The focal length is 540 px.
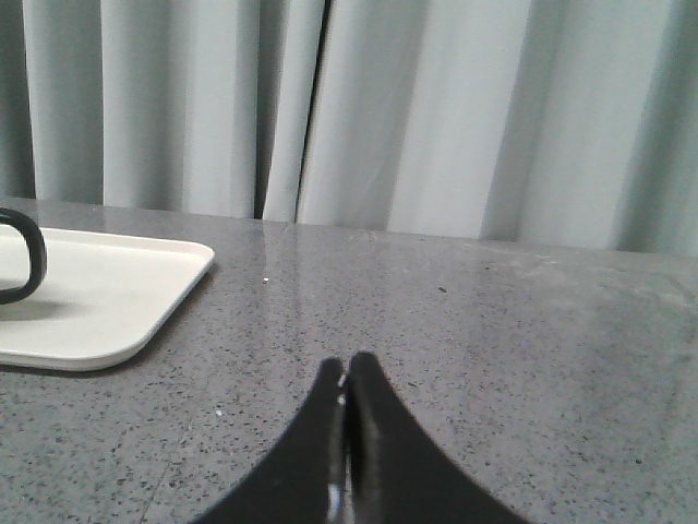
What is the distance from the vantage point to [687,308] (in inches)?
19.96

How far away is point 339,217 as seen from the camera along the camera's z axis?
26.74 inches

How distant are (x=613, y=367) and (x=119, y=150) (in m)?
0.575

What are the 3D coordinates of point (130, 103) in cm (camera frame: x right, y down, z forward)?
(-25.5, -17.3, 64.1)

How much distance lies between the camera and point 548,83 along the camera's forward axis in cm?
63.6

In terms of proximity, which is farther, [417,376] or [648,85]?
[648,85]

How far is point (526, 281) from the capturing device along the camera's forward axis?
53.8cm

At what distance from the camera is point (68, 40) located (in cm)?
64.2

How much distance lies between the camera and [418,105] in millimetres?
640

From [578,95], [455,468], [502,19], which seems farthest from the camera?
[578,95]

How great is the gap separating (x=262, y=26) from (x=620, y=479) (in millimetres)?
561

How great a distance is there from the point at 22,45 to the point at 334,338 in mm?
557

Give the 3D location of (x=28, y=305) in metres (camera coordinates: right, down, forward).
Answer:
(-0.226, 0.040, 0.387)

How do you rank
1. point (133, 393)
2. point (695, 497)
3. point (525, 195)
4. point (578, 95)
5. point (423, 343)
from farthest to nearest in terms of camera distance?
1. point (525, 195)
2. point (578, 95)
3. point (423, 343)
4. point (133, 393)
5. point (695, 497)

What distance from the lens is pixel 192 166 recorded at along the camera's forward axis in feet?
2.207

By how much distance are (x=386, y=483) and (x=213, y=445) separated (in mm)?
220

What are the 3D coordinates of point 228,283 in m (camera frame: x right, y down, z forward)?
(-0.101, 0.029, 0.463)

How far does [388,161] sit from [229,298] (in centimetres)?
31.5

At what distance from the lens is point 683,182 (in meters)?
0.662

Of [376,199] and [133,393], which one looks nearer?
[133,393]

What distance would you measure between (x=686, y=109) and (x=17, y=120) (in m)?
0.807

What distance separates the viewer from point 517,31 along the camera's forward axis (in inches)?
23.36

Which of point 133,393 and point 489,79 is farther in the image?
point 489,79
